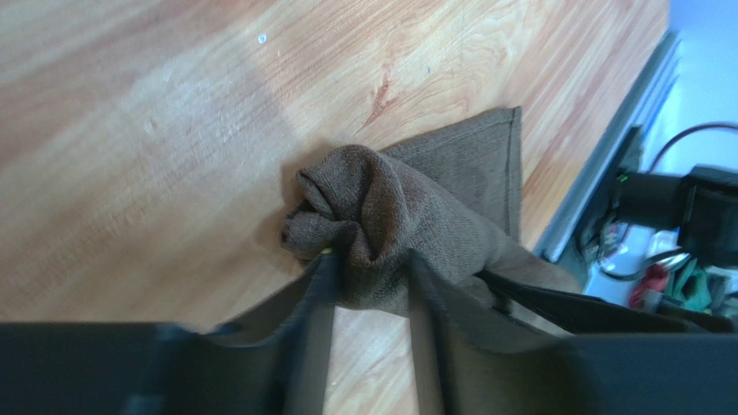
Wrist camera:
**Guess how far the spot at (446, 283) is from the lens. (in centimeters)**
About 10.6 cm.

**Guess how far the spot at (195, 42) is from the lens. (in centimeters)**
About 11.3 cm.

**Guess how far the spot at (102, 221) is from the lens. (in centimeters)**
About 10.6 cm.

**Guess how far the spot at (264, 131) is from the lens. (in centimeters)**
About 13.4 cm.

